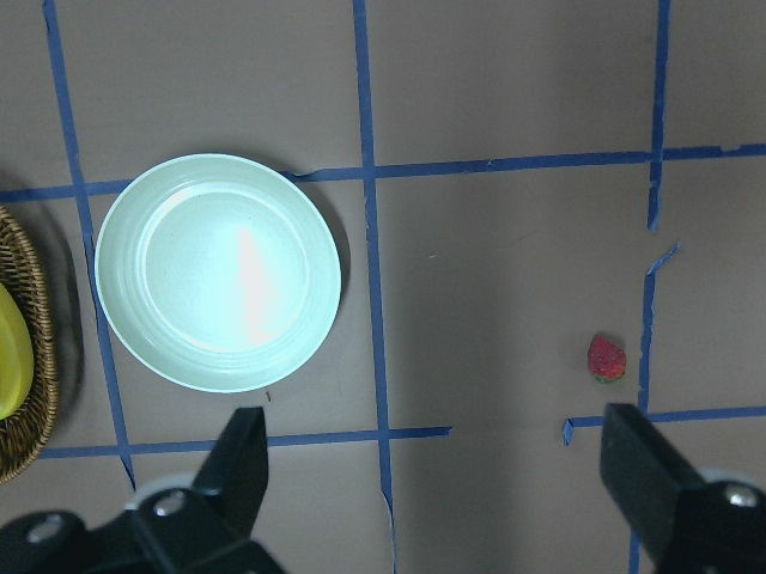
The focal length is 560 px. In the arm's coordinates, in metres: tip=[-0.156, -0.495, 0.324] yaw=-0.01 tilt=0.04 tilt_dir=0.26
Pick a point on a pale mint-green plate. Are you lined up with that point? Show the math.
Pale mint-green plate: at (219, 268)
Spot straight below the gripper: (400, 256)
Gap right in the image ≈ -0.153 m
Gap up in the image ≈ -0.007 m
Image right, in the arm's axes = (cos(yaw), sin(yaw)) = (cos(-0.01), sin(-0.01)) = (1.000, -0.010)
Image up, in the arm's axes = (-sin(yaw), cos(yaw)) = (0.010, 1.000)
Move = gap right × image right + gap up × image up = -0.153 × (1.000, -0.010) + (-0.007) × (0.010, 1.000) = (-0.153, -0.005) m
Goal = tip + move = (-0.156, -0.495) + (-0.153, -0.005) = (-0.309, -0.500) m
Distance to move = √((-0.153)² + (-0.005)²) = 0.153 m
Lined up (within 0.02 m)? 0.153 ≥ 0.02, so no
